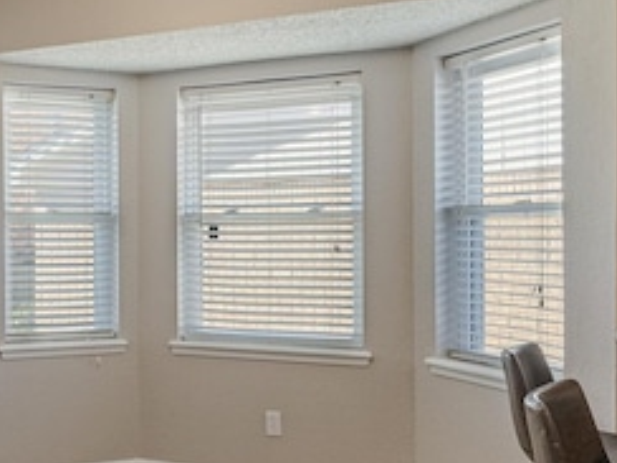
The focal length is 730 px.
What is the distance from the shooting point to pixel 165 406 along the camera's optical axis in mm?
3758

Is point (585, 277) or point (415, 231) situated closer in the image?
point (585, 277)

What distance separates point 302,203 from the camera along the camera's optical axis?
3682mm

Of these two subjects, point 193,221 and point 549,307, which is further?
point 193,221

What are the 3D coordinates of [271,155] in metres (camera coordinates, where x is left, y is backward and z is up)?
(0.20, -3.70, 0.38)

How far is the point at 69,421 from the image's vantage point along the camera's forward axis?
3.57 meters

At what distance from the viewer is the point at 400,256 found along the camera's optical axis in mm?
3569

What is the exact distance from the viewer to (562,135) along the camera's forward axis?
3.02 meters

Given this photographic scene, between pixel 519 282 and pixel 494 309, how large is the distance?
184 millimetres

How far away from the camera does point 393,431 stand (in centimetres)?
359

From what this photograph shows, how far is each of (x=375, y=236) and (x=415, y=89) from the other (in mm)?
685

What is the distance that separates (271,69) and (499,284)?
143 cm

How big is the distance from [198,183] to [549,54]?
1.64 m

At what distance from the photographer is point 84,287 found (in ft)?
12.1

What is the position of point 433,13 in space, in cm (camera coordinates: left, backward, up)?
(-45, -311, 86)

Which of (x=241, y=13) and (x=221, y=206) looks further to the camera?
(x=221, y=206)

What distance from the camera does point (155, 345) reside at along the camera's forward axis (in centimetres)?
376

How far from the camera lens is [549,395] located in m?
1.68

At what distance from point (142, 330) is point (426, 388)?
4.58 ft

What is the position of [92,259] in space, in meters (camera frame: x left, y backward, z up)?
(1.14, -3.71, -0.15)

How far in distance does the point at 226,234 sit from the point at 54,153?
0.99 meters
